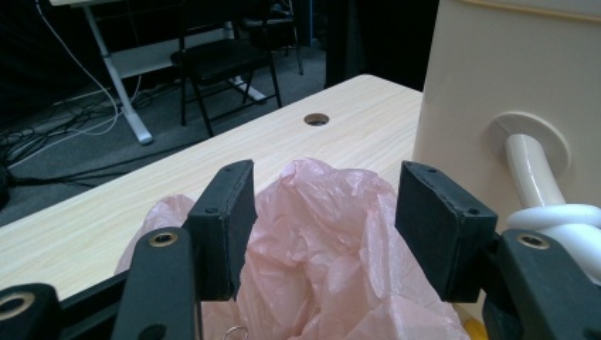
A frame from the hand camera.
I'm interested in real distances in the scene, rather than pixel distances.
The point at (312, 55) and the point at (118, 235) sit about 249.0 cm from each other.
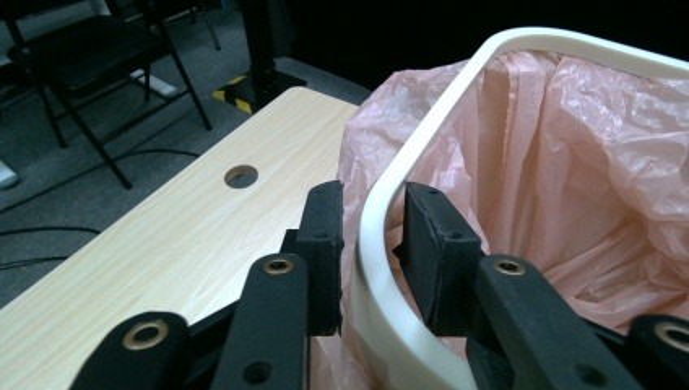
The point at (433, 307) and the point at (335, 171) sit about 46.4 cm from each other.
